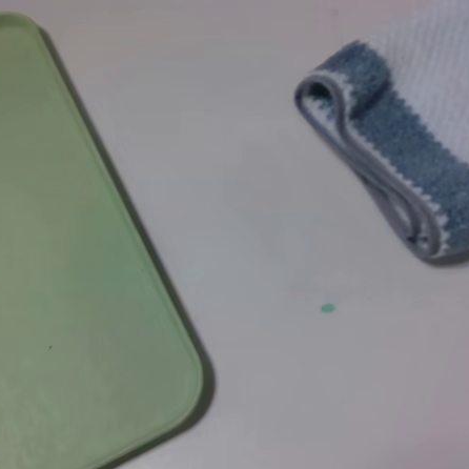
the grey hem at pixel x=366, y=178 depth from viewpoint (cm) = 42.8
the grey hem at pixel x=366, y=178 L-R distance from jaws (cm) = 10.3 right
